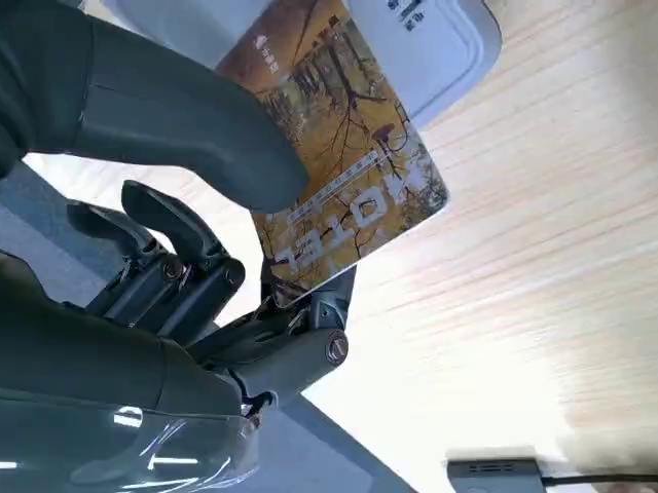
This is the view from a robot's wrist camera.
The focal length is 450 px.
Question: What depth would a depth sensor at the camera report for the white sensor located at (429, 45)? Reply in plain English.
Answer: The depth of the white sensor located at (429, 45) is 14.6 cm.

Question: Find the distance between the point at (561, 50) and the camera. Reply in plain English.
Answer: The depth of the point at (561, 50) is 16.6 cm.

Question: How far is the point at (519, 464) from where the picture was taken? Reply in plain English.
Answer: The z-distance from the camera to the point at (519, 464) is 35.9 cm.

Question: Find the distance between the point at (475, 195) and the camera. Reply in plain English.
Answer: In camera coordinates, the point at (475, 195) has a depth of 20.9 cm.

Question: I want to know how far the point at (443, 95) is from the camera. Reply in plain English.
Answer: From the look of it, the point at (443, 95) is 15.5 cm from the camera.

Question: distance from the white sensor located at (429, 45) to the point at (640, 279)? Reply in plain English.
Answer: Straight-line distance, the white sensor located at (429, 45) to the point at (640, 279): 16.9 cm.

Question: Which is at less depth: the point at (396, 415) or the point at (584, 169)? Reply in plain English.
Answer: Of the point at (396, 415) and the point at (584, 169), nearest the camera position is the point at (584, 169).

